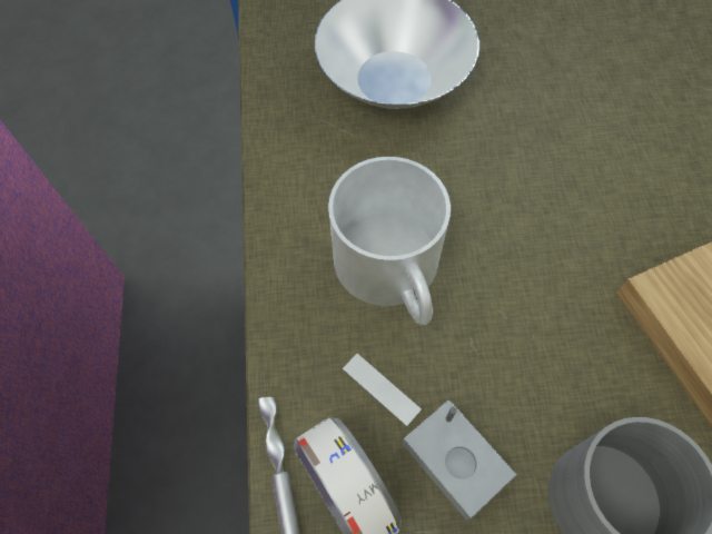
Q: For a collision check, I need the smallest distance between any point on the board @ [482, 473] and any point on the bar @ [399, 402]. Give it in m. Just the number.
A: 0.007
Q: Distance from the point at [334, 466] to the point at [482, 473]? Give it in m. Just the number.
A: 0.119
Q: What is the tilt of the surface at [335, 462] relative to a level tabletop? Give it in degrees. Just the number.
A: 12
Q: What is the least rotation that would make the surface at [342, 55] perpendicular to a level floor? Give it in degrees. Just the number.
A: 42
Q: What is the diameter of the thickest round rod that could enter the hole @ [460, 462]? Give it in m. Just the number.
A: 0.022
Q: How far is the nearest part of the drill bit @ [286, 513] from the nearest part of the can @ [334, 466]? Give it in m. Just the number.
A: 0.014
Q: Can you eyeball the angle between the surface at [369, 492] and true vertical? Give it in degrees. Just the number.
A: 67
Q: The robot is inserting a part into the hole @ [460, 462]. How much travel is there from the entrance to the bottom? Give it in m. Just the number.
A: 0.006
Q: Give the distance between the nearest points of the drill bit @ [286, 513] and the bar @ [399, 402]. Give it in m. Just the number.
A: 0.057
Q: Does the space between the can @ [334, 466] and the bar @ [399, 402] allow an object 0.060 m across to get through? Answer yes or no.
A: No
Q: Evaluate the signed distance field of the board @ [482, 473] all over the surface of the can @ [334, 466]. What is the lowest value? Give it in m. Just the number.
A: 0.035
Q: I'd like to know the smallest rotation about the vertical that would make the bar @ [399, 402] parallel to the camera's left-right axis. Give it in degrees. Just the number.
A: 42
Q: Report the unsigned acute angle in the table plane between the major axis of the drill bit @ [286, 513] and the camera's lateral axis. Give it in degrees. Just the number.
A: 76
